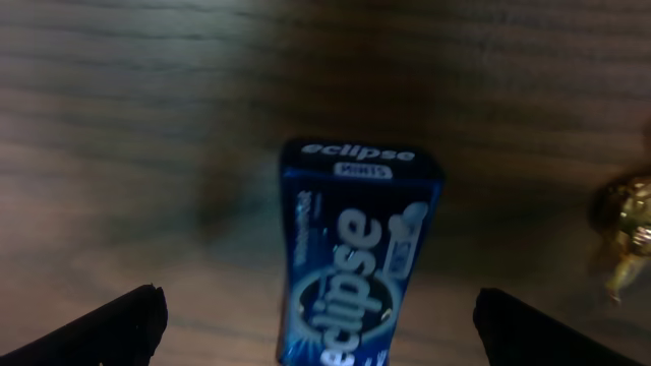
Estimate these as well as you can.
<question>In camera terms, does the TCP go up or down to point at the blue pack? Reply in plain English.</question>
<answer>Shift up, then it points at the blue pack.</answer>
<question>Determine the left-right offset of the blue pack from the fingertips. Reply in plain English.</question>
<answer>My estimate is 0.9 cm to the right.</answer>
